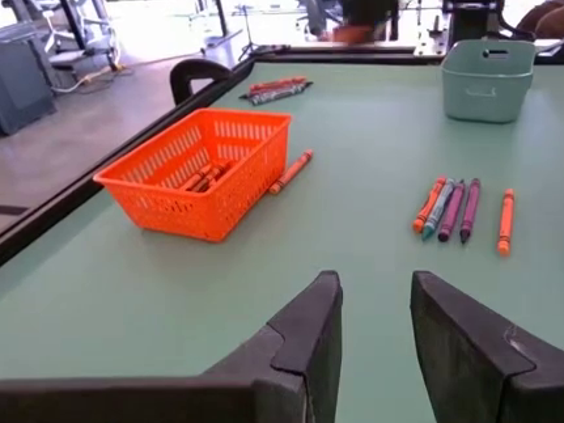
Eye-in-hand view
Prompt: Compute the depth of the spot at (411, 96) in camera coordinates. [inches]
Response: ~22.3 in

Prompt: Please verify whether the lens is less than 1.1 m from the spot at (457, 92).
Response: Yes

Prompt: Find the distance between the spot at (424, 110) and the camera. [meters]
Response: ~0.524 m

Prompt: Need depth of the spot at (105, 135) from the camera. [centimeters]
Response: ~231.0 cm

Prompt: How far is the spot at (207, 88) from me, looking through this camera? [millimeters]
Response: ~647 mm

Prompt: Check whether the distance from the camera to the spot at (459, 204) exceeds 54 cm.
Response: No

